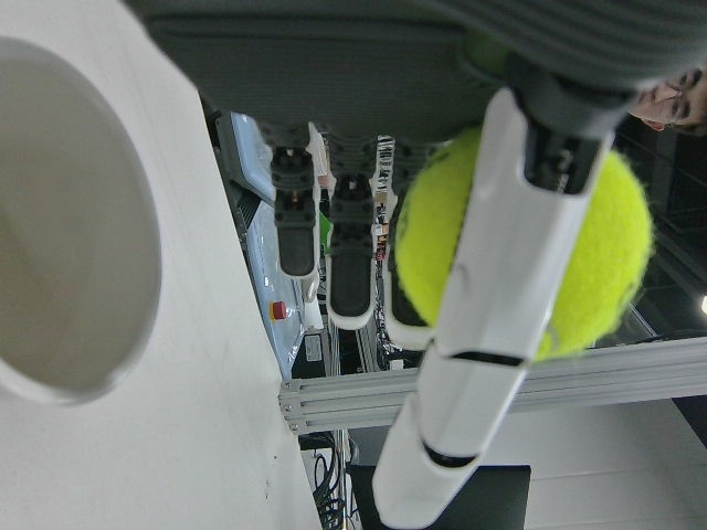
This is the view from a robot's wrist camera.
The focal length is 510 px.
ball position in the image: (592, 248)
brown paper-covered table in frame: no
